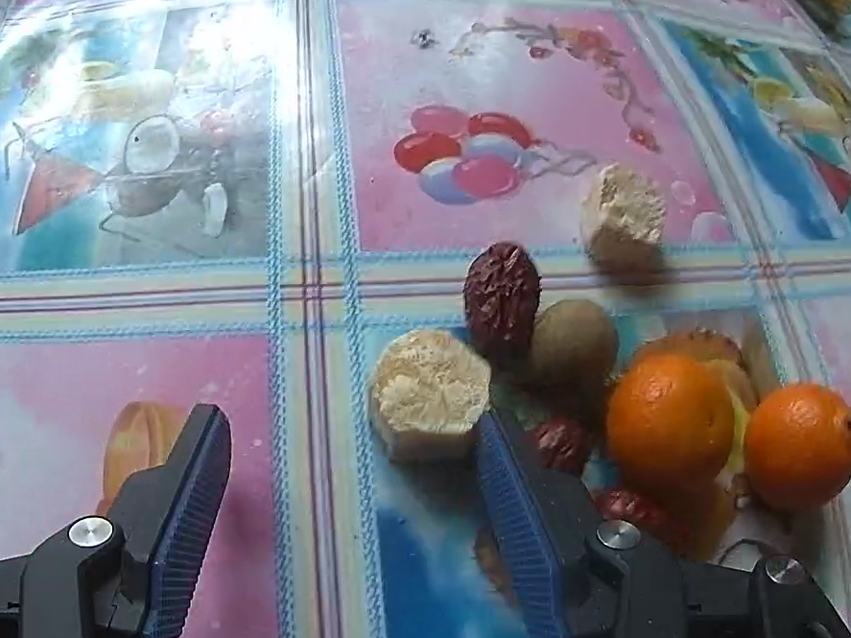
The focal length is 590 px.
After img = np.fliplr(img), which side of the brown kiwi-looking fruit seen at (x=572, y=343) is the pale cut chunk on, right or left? right
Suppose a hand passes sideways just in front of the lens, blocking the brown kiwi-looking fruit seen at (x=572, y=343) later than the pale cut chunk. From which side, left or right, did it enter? left
